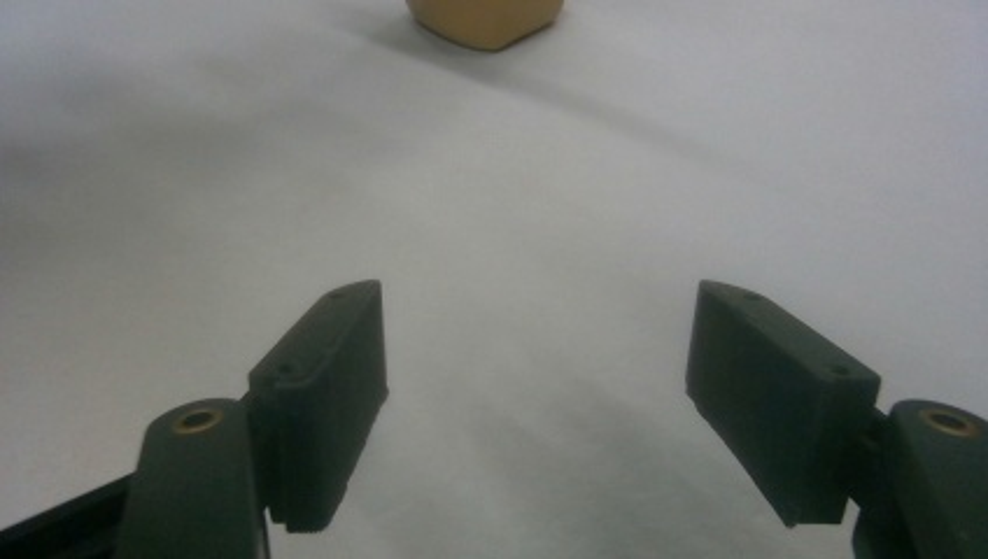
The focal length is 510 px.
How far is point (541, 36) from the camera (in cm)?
25.1
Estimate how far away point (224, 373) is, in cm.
14.3
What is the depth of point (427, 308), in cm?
15.2
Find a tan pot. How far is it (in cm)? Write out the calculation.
Position in the image: (481, 24)
Edges: (422, 25), (548, 25)
Size in the image = 548 - 422 = 126 px
Actual size ≈ 6.2 cm
Depth = focal length · actual size / size in the image = 510 · 6.2 / 126 = 25.1 cm
